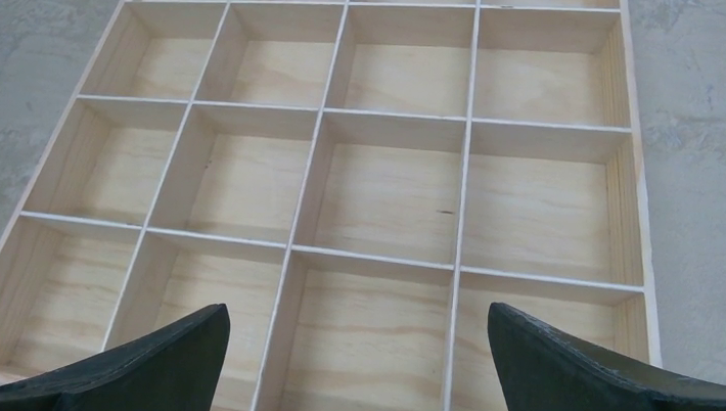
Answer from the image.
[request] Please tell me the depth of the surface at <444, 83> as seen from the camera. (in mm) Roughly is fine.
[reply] 384 mm
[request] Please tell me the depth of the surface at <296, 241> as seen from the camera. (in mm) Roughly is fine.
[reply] 303 mm
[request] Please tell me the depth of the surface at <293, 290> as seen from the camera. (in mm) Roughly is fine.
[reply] 306 mm
